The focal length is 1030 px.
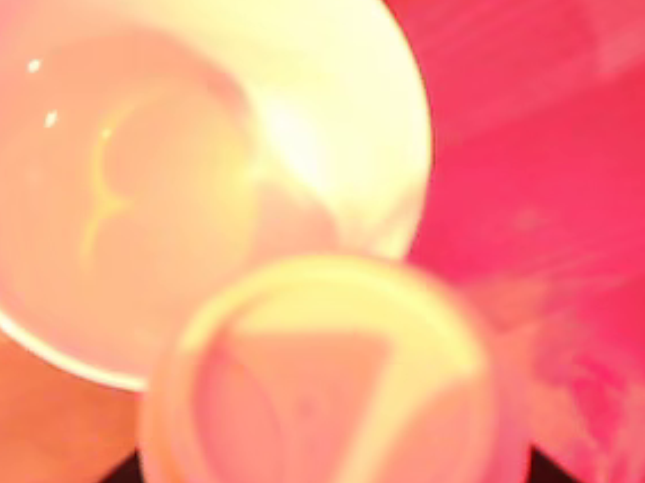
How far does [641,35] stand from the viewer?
10.46 inches

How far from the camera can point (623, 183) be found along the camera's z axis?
0.852 ft

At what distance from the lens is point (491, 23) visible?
0.262m

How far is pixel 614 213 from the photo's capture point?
10.17 inches

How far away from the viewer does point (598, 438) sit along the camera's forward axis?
0.250 meters

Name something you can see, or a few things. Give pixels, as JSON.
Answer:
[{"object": "cup", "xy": [7, 206]}, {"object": "capsule", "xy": [333, 434]}]

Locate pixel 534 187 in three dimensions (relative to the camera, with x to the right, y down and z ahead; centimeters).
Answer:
(5.3, -1.3, 25.7)

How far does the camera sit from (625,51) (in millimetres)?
265

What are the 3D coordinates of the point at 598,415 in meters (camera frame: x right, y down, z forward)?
(0.066, 0.041, 0.251)

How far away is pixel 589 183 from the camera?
259 mm

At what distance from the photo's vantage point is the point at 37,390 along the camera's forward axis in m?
0.239
